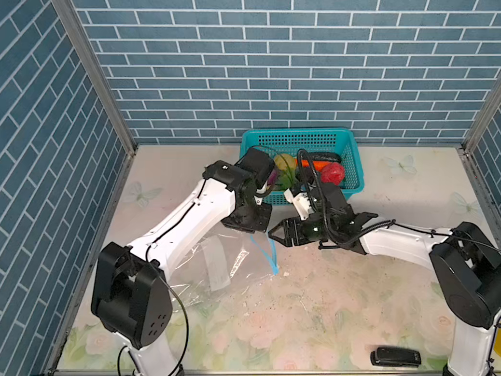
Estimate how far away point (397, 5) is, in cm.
89.7
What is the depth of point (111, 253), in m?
0.47
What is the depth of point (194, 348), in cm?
82.3
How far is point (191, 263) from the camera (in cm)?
96.1
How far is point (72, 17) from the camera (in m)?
0.89
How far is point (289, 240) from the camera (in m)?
0.82
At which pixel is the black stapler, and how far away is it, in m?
(399, 355), 0.784 m
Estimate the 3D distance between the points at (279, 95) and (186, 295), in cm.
62.9
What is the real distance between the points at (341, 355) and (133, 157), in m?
0.91
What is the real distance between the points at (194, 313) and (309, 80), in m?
0.72
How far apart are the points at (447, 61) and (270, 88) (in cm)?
52.0
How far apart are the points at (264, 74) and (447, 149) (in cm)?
68.0
